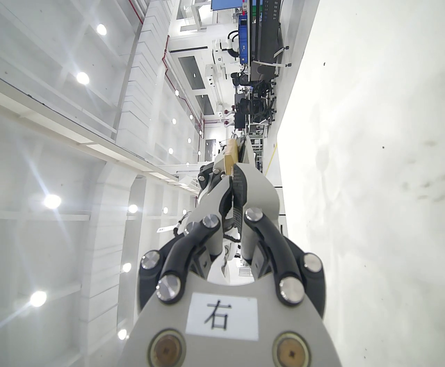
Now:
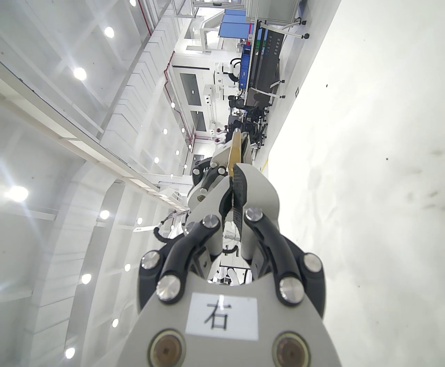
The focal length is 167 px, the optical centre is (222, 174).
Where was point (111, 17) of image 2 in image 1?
[100, 13]
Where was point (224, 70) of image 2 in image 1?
[222, 47]
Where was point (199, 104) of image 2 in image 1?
[203, 87]
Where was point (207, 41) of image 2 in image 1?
[200, 17]
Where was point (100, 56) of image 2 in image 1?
[98, 56]
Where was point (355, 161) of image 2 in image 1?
[356, 146]
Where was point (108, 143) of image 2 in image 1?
[123, 141]
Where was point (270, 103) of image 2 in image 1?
[276, 74]
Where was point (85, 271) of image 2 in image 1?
[124, 261]
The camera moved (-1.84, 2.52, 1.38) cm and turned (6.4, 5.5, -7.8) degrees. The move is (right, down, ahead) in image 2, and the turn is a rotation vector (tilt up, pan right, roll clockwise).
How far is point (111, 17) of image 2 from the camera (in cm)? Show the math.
Match in image 1: (100, 13)
Lens distortion: too large to triangulate
Depth: about 333.3 cm
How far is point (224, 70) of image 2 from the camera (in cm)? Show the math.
Match in image 1: (222, 47)
Lens distortion: small
Without the rotation = (222, 47) rotated by (-6.4, -5.5, 7.8) degrees = (221, 74)
Parallax in y = 74 - 70 = 4 px, too small to triangulate
Depth: about 389.4 cm
